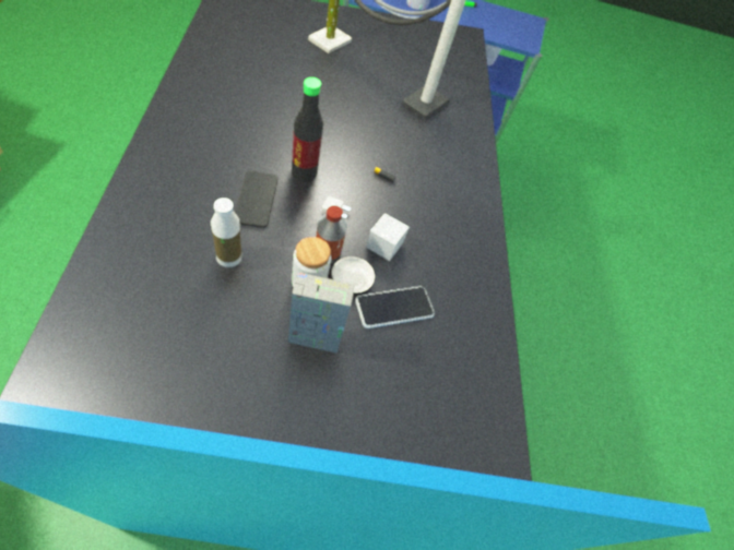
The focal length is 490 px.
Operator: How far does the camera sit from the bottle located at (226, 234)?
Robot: 83.3 cm
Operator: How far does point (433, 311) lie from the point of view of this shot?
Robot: 93.5 cm
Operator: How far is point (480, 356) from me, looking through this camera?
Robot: 90.9 cm
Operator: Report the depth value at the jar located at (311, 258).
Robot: 83.3 cm
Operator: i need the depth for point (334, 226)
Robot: 88.0 cm
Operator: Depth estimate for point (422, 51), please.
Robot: 142.3 cm
